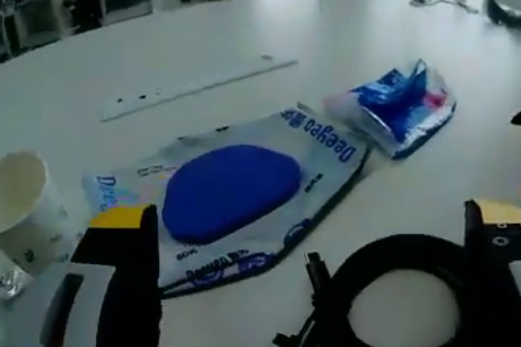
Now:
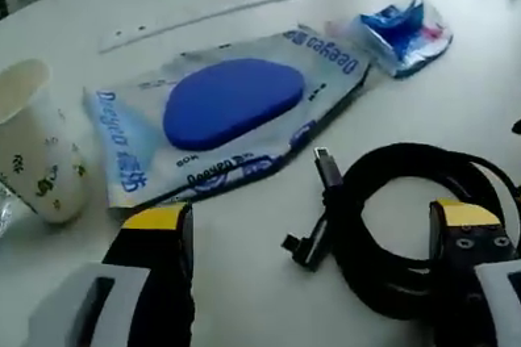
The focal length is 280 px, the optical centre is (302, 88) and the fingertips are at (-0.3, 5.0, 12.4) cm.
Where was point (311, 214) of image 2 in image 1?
[302, 310]
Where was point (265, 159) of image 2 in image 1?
[260, 256]
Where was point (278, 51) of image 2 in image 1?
[275, 136]
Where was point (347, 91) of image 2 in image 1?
[344, 182]
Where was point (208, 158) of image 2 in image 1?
[206, 253]
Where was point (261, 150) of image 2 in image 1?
[256, 247]
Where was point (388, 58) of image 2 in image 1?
[387, 139]
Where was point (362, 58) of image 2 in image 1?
[359, 144]
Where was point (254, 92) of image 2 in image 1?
[250, 184]
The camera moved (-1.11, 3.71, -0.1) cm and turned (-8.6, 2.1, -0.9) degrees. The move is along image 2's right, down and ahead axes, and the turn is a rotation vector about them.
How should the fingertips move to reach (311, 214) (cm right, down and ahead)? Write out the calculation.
In image 1: (302, 310)
Lens distortion: too large to triangulate
Depth ~ 13.8 cm
Right of the camera ~ 0.4 cm
Down from the camera ~ 6.7 cm
Offset = (right, down, depth) - fingertips = (0.4, 6.7, 13.8) - (-0.3, 5.0, 12.4) = (0.7, 1.7, 1.4) cm
If I closed now, would that point be between the fingertips? maybe
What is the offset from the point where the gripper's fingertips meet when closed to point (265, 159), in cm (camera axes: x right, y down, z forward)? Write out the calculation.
In image 1: (260, 256)
Lens distortion: too large to triangulate
Depth ~ 15.9 cm
Right of the camera ~ -2.2 cm
Down from the camera ~ 4.2 cm
Offset = (right, down, depth) - fingertips = (-2.2, 4.2, 15.9) - (-0.3, 5.0, 12.4) = (-1.9, -0.8, 3.5) cm
If I closed now, would that point be between the fingertips? no
